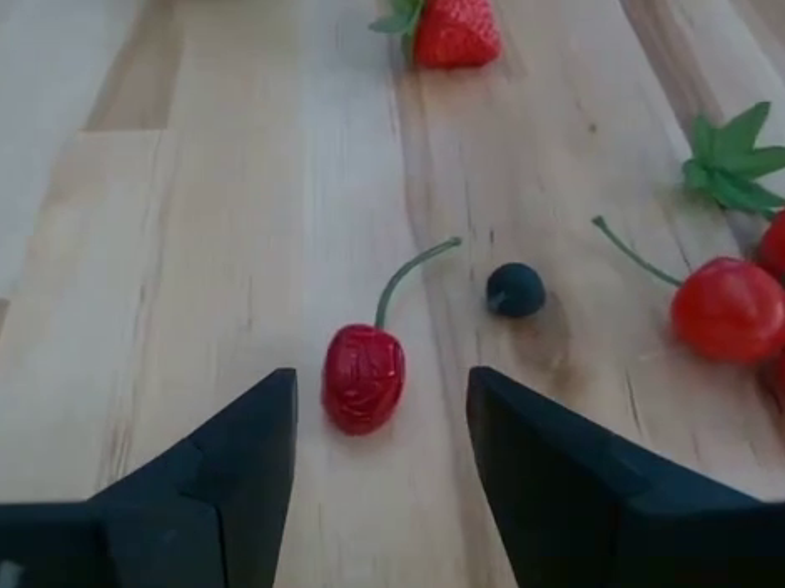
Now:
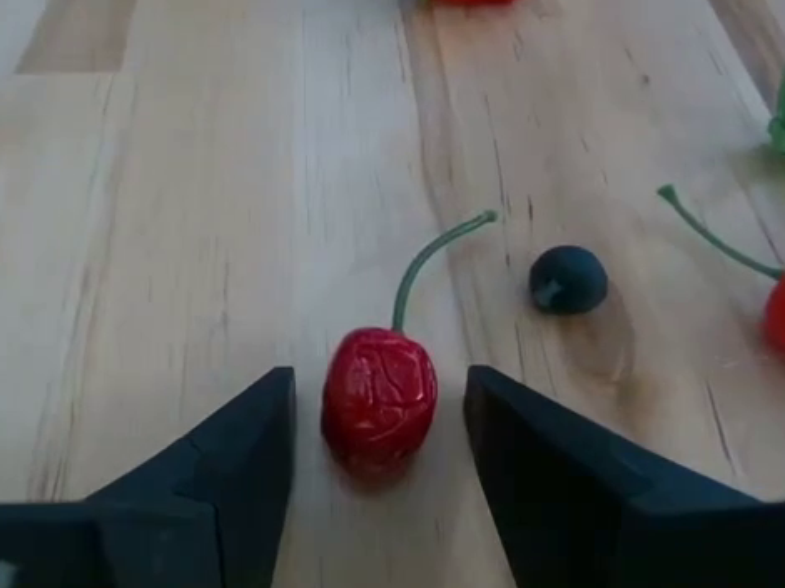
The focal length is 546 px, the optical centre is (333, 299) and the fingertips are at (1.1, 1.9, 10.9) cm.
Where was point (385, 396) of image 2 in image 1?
[367, 372]
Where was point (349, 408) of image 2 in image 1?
[340, 382]
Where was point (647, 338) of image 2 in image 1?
[579, 336]
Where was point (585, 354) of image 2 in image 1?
[529, 348]
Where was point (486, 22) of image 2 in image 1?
[463, 83]
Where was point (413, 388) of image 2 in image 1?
[387, 367]
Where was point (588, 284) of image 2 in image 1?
[528, 294]
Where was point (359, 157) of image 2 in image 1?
[356, 194]
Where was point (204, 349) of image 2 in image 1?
[233, 346]
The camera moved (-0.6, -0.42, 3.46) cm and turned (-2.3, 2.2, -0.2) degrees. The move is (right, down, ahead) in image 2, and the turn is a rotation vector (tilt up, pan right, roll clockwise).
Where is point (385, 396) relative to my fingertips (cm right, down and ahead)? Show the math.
Same point in image 1: (367, 372)
Lens distortion: small
Without the rotation = (367, 372) rotated by (2.3, -2.2, 0.2) degrees = (346, 350)
Shift in y = 350 - 396 = -46 px
Pixels from centre = 350 - 299 = 51 px
Depth = (focal length * move down - pixels from centre * move ahead) / shift = (546 * (-0.42) - 51 * 3.46) / (-46) = (-229.32 - 176.46) / (-46) = -405.78 / (-46) = 8.8 cm
Right of the camera = (x - centre x) * depth / focal length = (385 - 333) * 8.8 / 546 = 0.8 cm
Down from the camera = (y - centre y) * depth / focal length = (396 - 299) * 8.8 / 546 = 1.6 cm
Offset = (right, down, depth) - fingertips = (0.8, 1.6, 8.8) - (1.1, 1.9, 10.9) = (-0.3, -0.3, -2.1) cm
Between the fingers? maybe
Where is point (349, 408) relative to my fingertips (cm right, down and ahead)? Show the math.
Same point in image 1: (340, 382)
Lens distortion: small
Without the rotation = (340, 382) rotated by (2.3, -2.2, 0.2) degrees = (319, 360)
Shift in y = 360 - 408 = -48 px
Pixels from centre = 360 - 299 = 61 px
Depth = (focal length * move down - pixels from centre * move ahead) / shift = (546 * (-0.42) - 61 * 3.46) / (-48) = (-229.32 - 211.06) / (-48) = -440.38 / (-48) = 9.2 cm
Right of the camera = (x - centre x) * depth / focal length = (349 - 333) * 9.2 / 546 = 0.3 cm
Down from the camera = (y - centre y) * depth / focal length = (408 - 299) * 9.2 / 546 = 1.8 cm
Offset = (right, down, depth) - fingertips = (0.3, 1.8, 9.2) - (1.1, 1.9, 10.9) = (-0.8, -0.1, -1.7) cm
Between the fingers? yes
